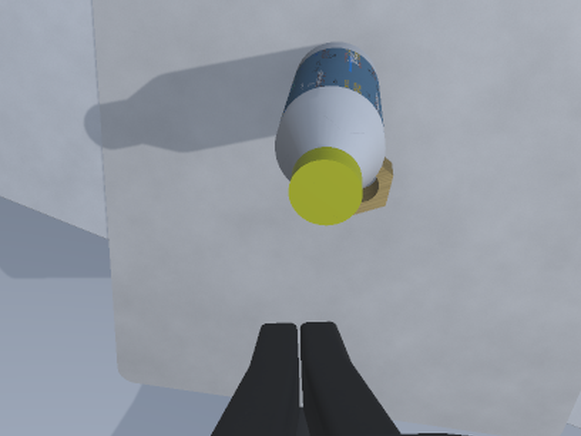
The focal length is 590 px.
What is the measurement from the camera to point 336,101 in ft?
0.865

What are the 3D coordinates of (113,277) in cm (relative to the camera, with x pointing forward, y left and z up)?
(46.2, 13.8, -4.6)

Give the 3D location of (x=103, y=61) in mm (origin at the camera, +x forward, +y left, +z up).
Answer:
(376, 120, 100)

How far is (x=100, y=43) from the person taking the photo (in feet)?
1.214

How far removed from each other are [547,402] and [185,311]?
297 mm

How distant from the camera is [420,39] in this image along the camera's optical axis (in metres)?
0.350

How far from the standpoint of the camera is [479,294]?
1.432ft

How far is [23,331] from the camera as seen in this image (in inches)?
29.75

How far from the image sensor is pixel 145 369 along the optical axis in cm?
50.8

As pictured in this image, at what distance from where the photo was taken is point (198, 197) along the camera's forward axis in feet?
1.374

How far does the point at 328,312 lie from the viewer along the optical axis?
0.458 meters
